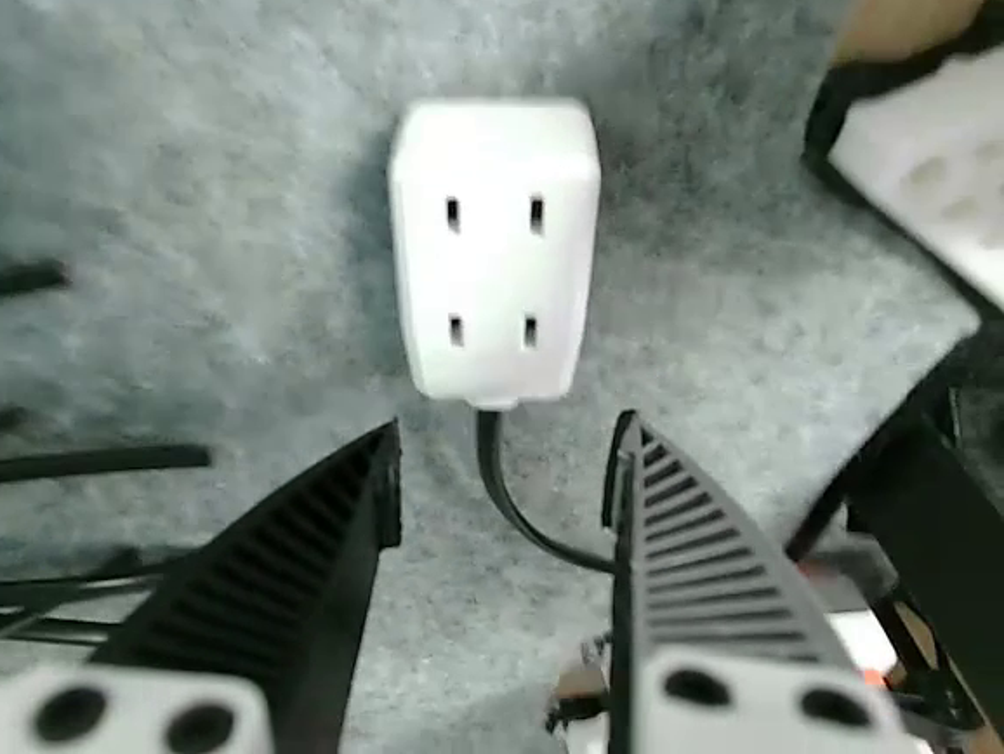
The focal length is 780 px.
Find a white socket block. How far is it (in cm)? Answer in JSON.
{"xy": [495, 252], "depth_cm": 11.8}
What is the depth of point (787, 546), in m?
0.217
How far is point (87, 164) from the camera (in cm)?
12.5
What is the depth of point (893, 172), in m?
0.126
